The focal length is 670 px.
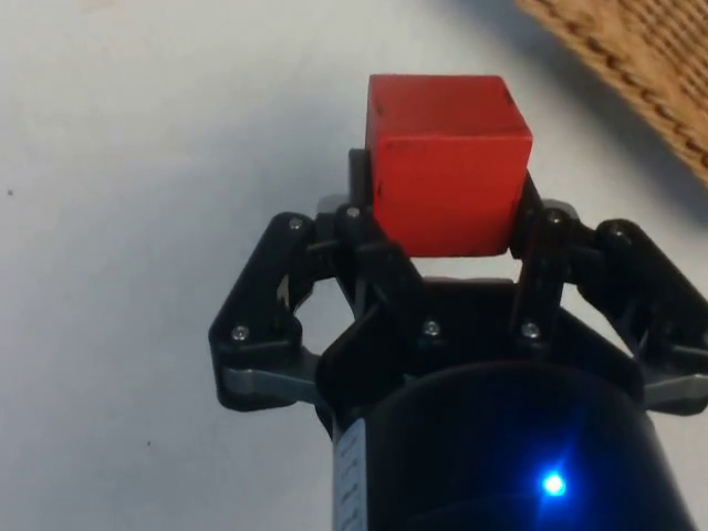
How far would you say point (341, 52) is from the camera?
0.364m

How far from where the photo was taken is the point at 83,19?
0.345m

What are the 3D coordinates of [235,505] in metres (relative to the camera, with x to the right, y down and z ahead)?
(-0.088, 0.165, 0.489)

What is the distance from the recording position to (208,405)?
451 mm

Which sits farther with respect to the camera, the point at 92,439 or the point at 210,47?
the point at 92,439

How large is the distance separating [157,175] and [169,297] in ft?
0.253

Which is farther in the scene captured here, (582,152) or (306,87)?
(582,152)

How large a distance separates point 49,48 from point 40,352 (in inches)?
7.24

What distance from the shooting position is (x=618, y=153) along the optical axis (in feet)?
1.327

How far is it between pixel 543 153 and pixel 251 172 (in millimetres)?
172

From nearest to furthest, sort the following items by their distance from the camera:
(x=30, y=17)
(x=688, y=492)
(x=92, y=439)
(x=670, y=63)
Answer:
(x=30, y=17)
(x=670, y=63)
(x=92, y=439)
(x=688, y=492)

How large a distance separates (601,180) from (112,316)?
310 mm

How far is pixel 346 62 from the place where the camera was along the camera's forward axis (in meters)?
0.367

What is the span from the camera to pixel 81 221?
1.277 ft

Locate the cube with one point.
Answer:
(448, 162)

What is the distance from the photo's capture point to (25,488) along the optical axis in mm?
464

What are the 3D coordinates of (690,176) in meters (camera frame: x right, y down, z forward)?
(0.205, -0.062, 0.415)

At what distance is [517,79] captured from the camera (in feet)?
1.246
